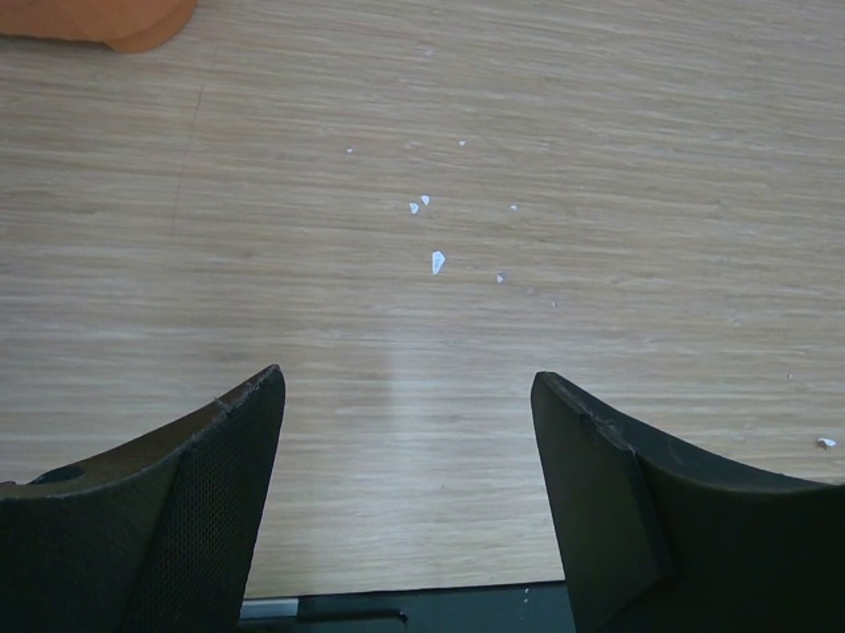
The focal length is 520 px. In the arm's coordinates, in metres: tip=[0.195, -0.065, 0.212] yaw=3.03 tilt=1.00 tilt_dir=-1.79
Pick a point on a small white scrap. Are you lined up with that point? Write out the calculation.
Small white scrap: at (439, 257)
Where the gripper would land, going straight down: (363, 379)
Error right in the image ≈ 0.051 m
Error up in the image ≈ 0.085 m
Image right, in the arm's axes = (cos(yaw), sin(yaw)) = (cos(3.03), sin(3.03)) = (-0.994, 0.111)
Image up, in the arm's axes = (-sin(yaw), cos(yaw)) = (-0.111, -0.994)
Move = error right · image right + error up · image up = 0.051 · (-0.994, 0.111) + 0.085 · (-0.111, -0.994) = (-0.060, -0.079) m
Target = tip + move = (0.195, -0.065) + (-0.060, -0.079) = (0.135, -0.144) m
Distance to move = √((-0.060)² + (-0.079)²) = 0.099 m
Lined up (within 0.02 m)? 0.099 ≥ 0.02, so no
